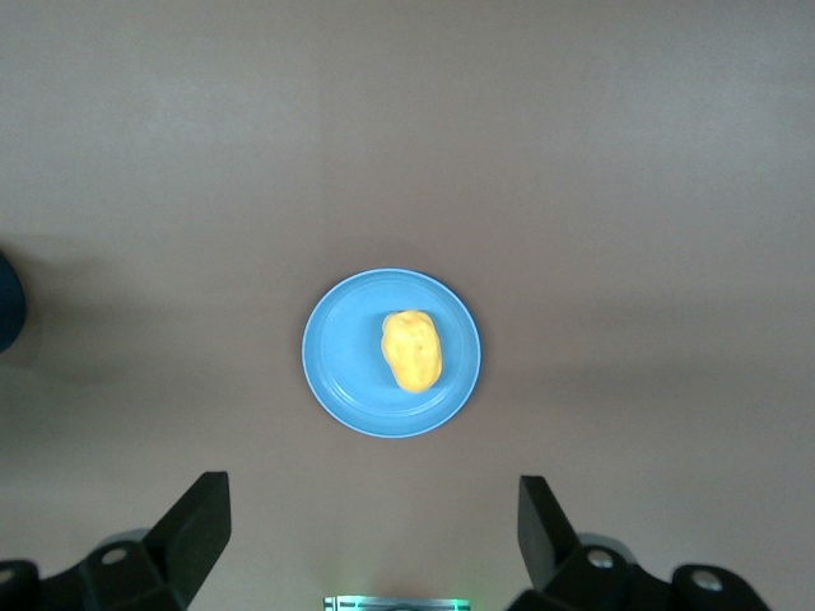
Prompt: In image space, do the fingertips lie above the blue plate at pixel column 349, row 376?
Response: No.

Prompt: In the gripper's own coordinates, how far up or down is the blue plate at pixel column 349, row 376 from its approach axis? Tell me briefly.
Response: Go 66 mm down.

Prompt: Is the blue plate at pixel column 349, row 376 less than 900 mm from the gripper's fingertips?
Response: Yes.

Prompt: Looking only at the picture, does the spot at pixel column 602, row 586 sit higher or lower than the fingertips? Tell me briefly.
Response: The spot at pixel column 602, row 586 is lower in the picture.

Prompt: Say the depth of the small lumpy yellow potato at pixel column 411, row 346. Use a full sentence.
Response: From the viewpoint of this photo, the small lumpy yellow potato at pixel column 411, row 346 is 509 mm away.

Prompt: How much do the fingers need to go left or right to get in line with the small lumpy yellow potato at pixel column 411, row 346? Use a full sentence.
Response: The TCP must translate sideways to align with the small lumpy yellow potato at pixel column 411, row 346, by 15 mm to the right.

